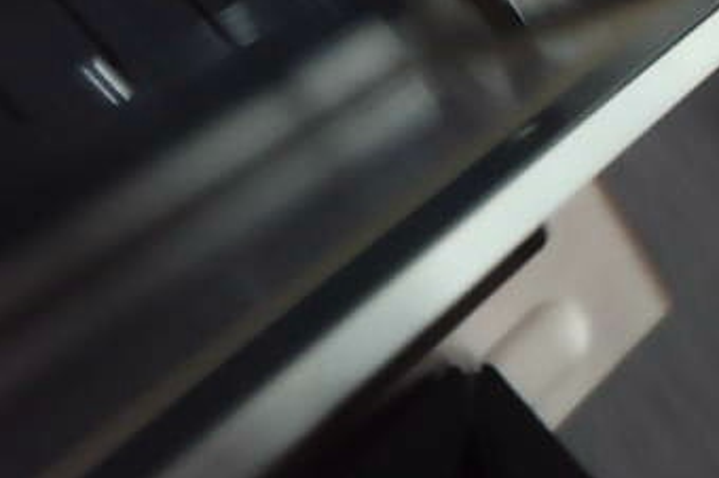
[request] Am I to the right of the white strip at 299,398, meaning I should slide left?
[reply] Yes.
